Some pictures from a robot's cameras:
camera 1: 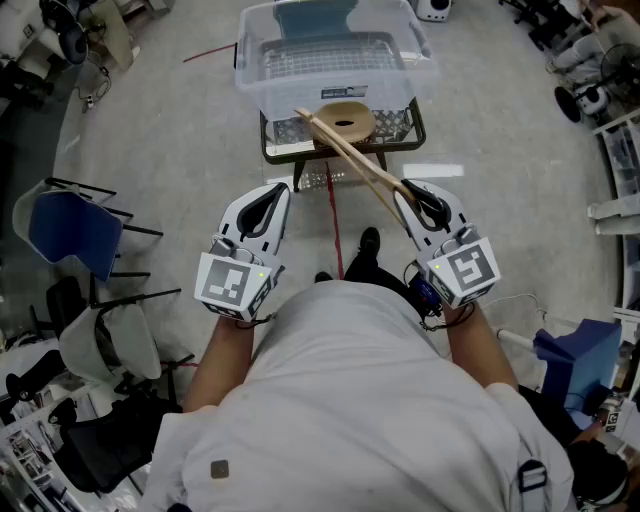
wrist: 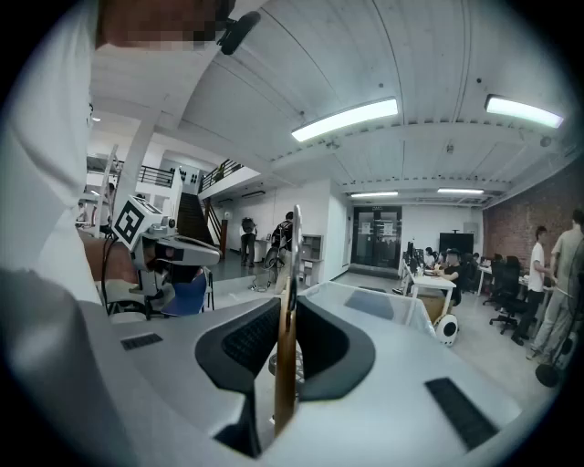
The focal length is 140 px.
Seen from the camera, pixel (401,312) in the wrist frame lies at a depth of 2.0 feet.
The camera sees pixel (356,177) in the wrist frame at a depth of 10.9 feet.
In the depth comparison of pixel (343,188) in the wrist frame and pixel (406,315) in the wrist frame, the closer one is pixel (406,315) in the wrist frame.
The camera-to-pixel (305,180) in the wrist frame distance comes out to 12.7 feet.
